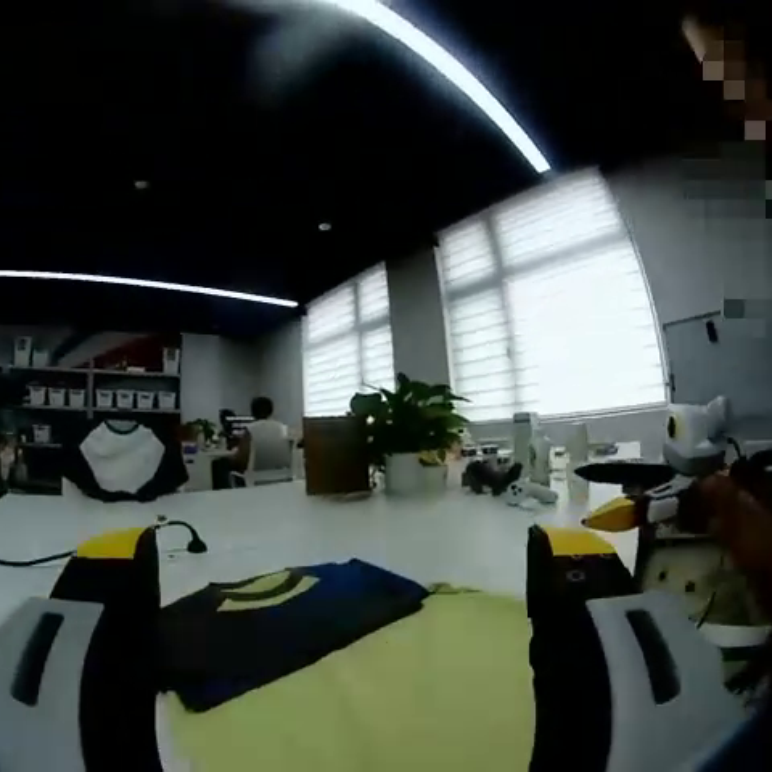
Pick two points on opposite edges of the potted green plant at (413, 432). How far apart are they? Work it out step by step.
Real size ~ 28.9 cm
Endpoints: (369, 450), (459, 414)
Size in pixels = sqrt((459 - 369)**2 + (450 - 414)**2) = 97 px
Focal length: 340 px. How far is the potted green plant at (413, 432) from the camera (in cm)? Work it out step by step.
Distance from the camera = focal length * real size / size in pixels = 340 * 28.9 / 97 = 101.3 cm
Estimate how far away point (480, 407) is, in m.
2.544
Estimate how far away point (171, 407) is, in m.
4.530
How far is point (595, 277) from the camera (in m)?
1.782
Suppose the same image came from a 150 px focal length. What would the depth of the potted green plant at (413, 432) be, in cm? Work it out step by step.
Distance from the camera = focal length * real size / size in pixels = 150 * 28.9 / 97 = 44.7 cm
